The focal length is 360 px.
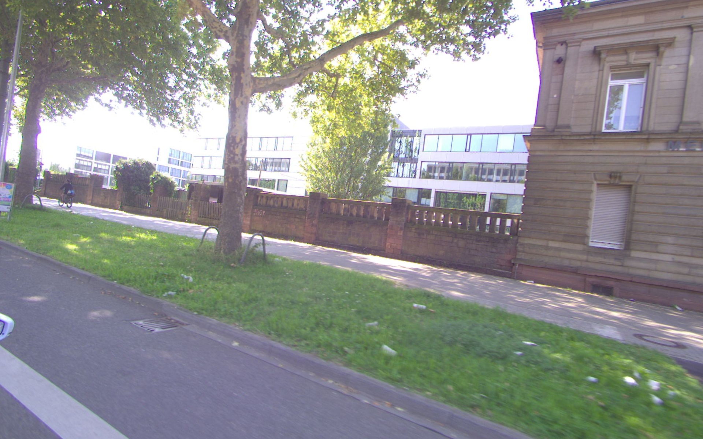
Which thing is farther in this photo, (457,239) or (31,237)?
(457,239)

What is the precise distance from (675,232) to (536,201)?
403 centimetres

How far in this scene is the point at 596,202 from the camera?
41.6 ft

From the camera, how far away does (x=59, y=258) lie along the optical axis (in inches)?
277

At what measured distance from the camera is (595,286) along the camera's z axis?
12.3 m

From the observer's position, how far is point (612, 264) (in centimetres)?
1212

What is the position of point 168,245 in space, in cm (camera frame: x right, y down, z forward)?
(-542, 47, 1060)

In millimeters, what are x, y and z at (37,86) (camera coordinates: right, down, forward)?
(-14331, -6242, 16397)

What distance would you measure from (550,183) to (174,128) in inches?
811

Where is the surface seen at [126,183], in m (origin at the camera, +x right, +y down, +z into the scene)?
(-17.27, -3.33, 27.58)

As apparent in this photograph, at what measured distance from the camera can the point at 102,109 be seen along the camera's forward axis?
21.4 metres

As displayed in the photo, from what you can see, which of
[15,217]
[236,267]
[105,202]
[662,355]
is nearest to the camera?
[662,355]

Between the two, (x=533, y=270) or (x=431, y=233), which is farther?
(x=431, y=233)

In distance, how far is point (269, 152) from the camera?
220 ft

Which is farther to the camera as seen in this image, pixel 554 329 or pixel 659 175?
pixel 659 175

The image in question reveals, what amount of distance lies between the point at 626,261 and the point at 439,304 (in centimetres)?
882

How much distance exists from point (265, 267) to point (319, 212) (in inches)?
386

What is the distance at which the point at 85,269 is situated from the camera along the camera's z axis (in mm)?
6401

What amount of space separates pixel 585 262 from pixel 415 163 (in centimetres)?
4203

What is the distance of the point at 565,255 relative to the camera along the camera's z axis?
1280cm

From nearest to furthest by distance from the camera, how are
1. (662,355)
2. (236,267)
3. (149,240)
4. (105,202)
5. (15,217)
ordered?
(662,355) < (236,267) < (149,240) < (15,217) < (105,202)

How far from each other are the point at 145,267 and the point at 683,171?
597 inches

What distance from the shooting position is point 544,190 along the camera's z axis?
1324cm
